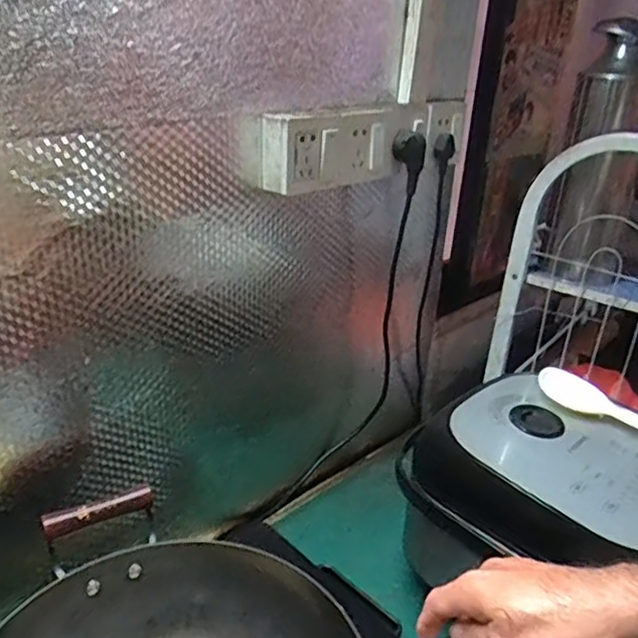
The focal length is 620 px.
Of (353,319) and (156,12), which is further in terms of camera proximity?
(353,319)

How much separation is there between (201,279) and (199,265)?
1.9 centimetres

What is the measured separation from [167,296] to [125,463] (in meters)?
0.209

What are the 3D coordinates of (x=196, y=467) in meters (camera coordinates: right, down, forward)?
(-0.165, 0.200, 0.840)

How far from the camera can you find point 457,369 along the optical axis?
126.5cm

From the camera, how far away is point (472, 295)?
1314mm

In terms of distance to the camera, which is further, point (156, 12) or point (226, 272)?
point (226, 272)

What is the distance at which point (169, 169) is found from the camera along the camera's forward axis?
65.5 cm

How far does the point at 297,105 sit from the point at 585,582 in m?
0.589

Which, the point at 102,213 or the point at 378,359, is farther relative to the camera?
the point at 378,359

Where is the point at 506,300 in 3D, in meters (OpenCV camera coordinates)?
(0.337, -0.033, 1.121)

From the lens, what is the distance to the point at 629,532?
1.961 feet

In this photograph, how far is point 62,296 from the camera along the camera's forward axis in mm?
615

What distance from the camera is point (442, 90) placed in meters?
0.922

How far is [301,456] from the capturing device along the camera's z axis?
1007 millimetres

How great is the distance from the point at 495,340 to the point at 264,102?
65.9 cm

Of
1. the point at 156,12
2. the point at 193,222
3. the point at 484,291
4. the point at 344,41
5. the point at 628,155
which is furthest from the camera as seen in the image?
the point at 484,291

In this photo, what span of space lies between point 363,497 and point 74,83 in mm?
717

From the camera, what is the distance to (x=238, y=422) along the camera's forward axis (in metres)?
0.869

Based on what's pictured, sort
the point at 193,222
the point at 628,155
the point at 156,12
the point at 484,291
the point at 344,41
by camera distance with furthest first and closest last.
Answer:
the point at 484,291 → the point at 628,155 → the point at 344,41 → the point at 193,222 → the point at 156,12

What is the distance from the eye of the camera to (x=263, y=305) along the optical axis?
0.830 meters

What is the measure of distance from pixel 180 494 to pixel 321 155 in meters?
0.477

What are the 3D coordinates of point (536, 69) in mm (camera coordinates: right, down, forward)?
(413, -472, 1181)
